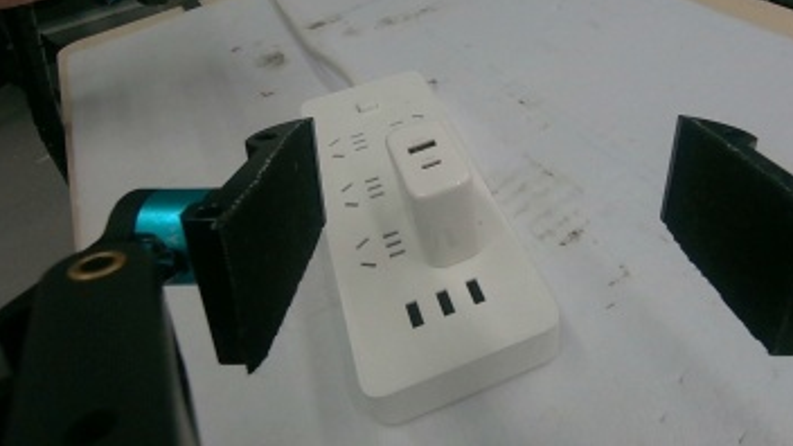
[request] Estimate the camera's range to the smooth white plastic power strip.
[reply] 20.9 cm
[request] Tell me the width of the smooth white plastic power strip in the real world.
[reply] 8.3 cm
